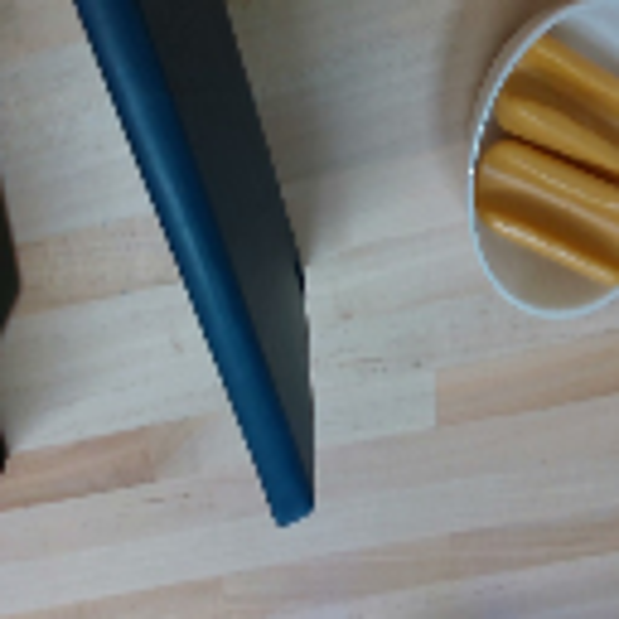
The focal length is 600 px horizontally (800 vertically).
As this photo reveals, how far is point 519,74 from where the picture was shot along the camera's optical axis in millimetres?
291

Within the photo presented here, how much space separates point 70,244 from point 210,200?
18.5cm

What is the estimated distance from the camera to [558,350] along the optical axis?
0.354 m

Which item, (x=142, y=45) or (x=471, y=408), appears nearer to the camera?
(x=142, y=45)

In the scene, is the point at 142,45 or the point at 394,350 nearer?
the point at 142,45

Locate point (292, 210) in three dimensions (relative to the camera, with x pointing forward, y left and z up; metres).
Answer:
(0.320, 0.010, 0.039)

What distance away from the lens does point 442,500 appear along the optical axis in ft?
1.292

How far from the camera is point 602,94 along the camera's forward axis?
0.954 feet

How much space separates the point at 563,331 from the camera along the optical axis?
0.350 meters

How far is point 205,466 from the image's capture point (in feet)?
1.236

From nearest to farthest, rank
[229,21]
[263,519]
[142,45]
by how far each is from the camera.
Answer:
[142,45], [229,21], [263,519]

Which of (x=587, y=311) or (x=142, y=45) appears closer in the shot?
(x=142, y=45)

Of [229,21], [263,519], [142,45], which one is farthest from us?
[263,519]

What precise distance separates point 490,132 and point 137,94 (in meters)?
0.205

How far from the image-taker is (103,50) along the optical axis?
0.480ft

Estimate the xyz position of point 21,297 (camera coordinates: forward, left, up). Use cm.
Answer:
(33.2, 15.9, 0.4)

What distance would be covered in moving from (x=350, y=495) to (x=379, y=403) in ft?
0.185

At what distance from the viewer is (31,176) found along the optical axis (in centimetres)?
30.8

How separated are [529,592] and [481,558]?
1.74 inches

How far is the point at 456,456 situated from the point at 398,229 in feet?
0.411

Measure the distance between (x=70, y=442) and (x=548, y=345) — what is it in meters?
0.291

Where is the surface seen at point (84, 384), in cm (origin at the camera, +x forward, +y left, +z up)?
(35.4, 13.3, -3.4)

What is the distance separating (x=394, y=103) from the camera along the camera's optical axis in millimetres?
303
